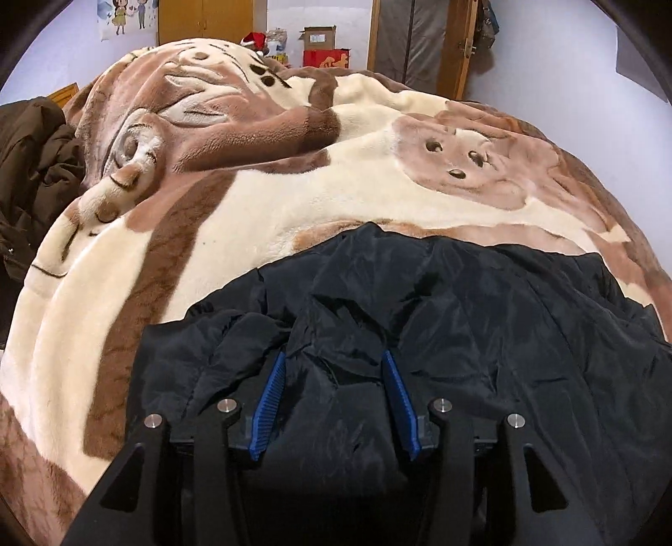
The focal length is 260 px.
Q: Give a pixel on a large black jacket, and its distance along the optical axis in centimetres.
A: (462, 327), 13.5 cm
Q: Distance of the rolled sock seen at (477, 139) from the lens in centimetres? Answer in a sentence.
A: I can't find the rolled sock in this picture.
